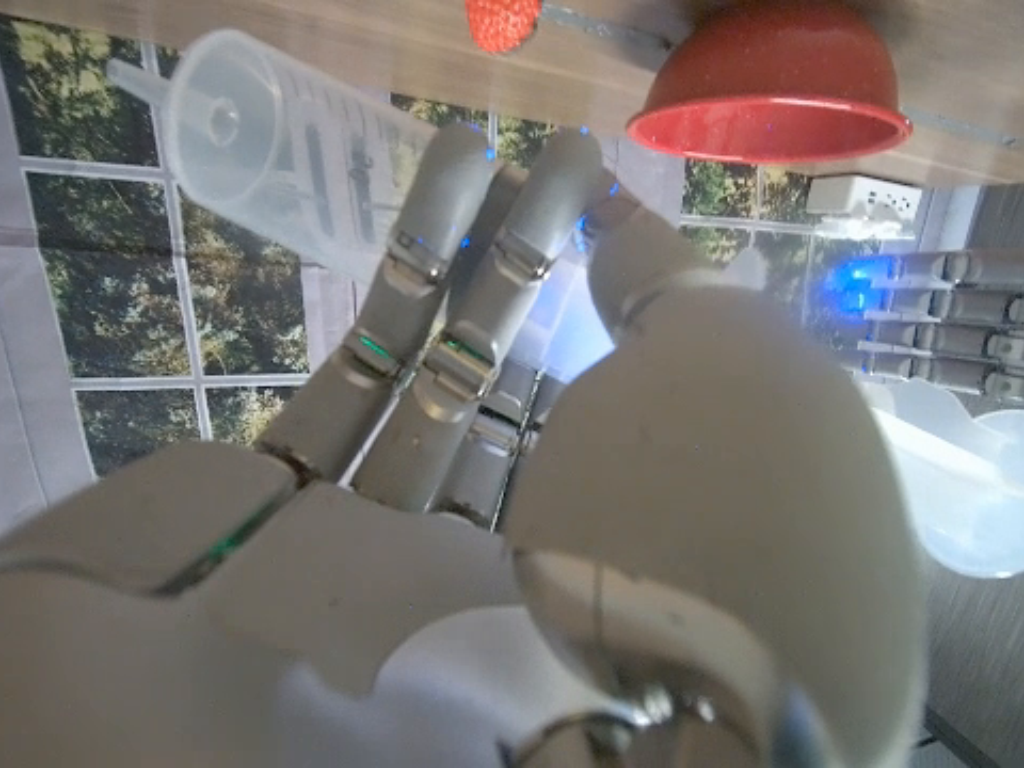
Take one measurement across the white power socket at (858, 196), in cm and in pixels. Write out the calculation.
Physical size ≈ 14.7 cm
Edge pixels: (810, 191), (918, 204)
Size in pixels = √((918 - 810)² + (204 - 191)²) = 109 px
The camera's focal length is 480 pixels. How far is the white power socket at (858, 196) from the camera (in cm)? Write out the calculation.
Distance from the camera = focal length · physical size / size in pixels = 480 · 14.7 / 109 = 64.7 cm
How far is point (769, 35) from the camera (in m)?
0.239
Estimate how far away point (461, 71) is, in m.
0.415
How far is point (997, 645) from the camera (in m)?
1.470
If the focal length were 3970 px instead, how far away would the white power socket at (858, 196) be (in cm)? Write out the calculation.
Distance from the camera = focal length · physical size / size in pixels = 3970 · 14.7 / 109 = 535.4 cm
